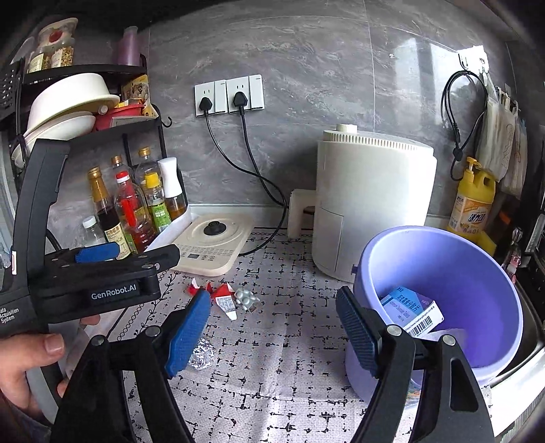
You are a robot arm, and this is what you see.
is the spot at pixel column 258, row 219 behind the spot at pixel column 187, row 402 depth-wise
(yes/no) Yes.
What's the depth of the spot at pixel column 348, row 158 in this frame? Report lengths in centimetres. 25.9
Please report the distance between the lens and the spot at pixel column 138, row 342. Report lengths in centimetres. 6.6
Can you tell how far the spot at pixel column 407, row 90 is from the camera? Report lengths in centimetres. 33.4
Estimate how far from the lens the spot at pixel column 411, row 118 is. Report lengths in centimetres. 36.9
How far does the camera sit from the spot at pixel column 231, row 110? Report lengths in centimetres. 43.4
